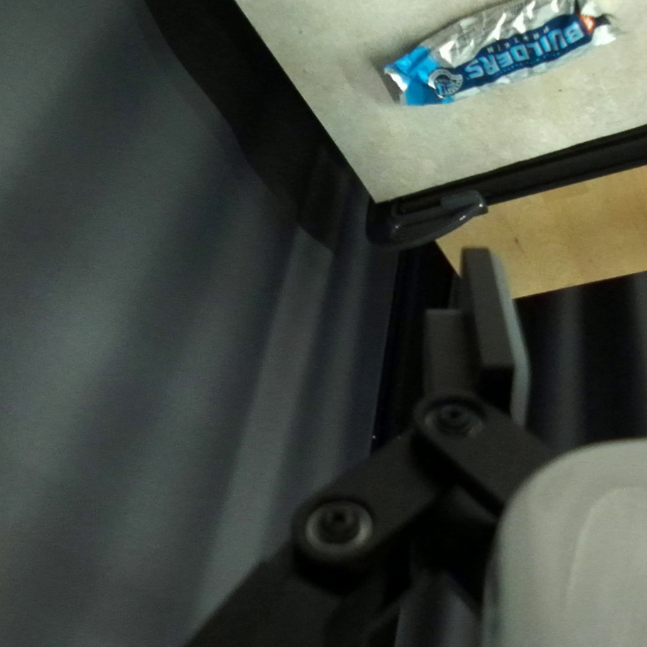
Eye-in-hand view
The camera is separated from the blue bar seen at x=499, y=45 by 47.1 centimetres.
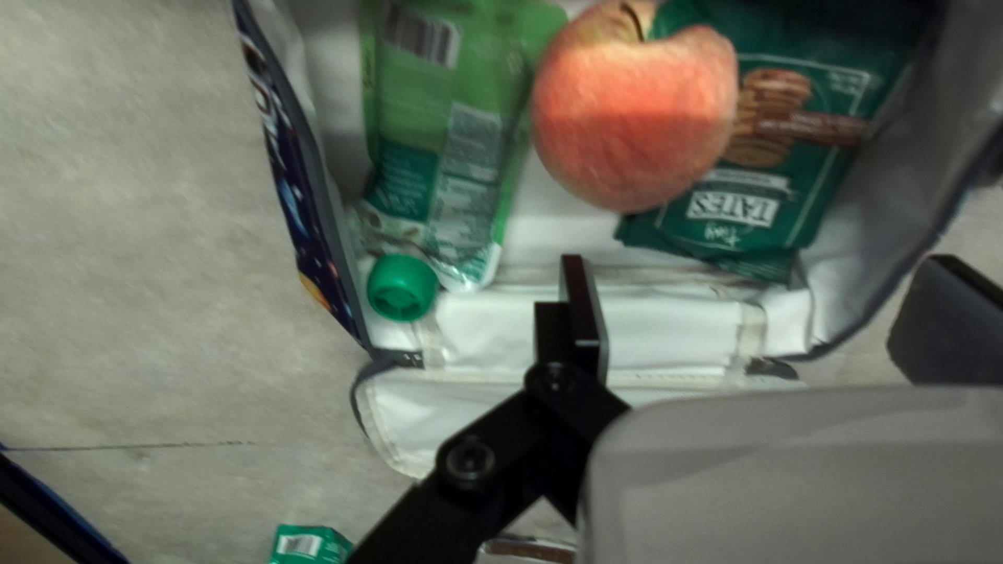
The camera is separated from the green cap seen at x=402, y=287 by 24.3 centimetres.
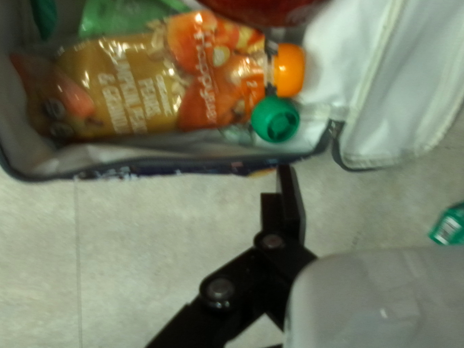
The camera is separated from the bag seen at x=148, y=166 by 19.0 centimetres.
